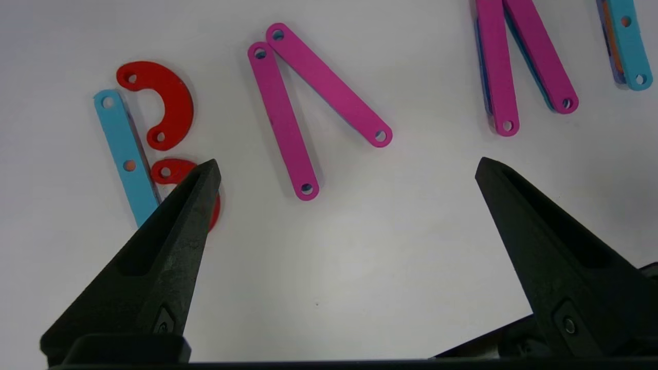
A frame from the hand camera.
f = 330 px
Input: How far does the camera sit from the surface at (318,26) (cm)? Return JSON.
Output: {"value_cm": 27.3}
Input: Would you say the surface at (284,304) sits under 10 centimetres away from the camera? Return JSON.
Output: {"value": false}
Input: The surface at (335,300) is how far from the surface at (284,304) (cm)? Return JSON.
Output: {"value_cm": 4.4}
